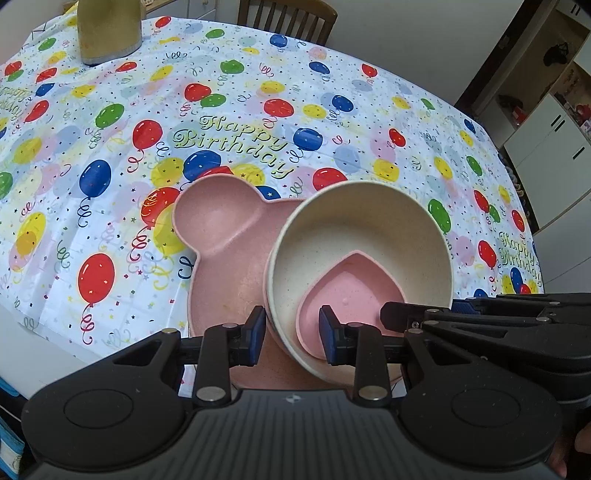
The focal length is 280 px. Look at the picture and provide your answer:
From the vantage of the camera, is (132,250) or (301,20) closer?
(132,250)

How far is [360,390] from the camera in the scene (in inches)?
2.41

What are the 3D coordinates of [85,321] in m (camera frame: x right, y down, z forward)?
(-0.183, 0.067, 0.188)

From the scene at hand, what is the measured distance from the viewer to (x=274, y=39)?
486 mm

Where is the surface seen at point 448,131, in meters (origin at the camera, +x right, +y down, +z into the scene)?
(0.334, -0.245, 0.487)

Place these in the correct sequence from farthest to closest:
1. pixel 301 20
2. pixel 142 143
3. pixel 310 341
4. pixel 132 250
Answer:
pixel 301 20 → pixel 142 143 → pixel 132 250 → pixel 310 341

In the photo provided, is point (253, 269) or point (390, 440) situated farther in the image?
point (253, 269)

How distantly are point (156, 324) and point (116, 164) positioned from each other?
18.7cm

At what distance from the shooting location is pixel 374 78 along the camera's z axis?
1.660 feet

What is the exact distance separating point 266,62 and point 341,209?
42.8 centimetres

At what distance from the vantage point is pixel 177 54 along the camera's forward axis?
394 millimetres

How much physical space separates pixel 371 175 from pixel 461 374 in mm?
320

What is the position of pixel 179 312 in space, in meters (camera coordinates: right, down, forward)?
(-0.095, 0.056, 0.216)

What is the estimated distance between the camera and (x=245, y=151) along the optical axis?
1.028ft

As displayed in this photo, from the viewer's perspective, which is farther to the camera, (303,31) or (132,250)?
(303,31)

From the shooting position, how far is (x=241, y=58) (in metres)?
0.424

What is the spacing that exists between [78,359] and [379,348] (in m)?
0.240

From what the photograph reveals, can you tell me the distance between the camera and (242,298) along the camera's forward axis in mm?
210

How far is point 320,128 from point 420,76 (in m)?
1.131

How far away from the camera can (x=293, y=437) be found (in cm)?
4.7

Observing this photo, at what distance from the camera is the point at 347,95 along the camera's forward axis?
17.34 inches

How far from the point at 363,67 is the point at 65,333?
0.685 metres

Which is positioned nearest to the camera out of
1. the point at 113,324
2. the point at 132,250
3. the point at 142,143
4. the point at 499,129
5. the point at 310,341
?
the point at 310,341
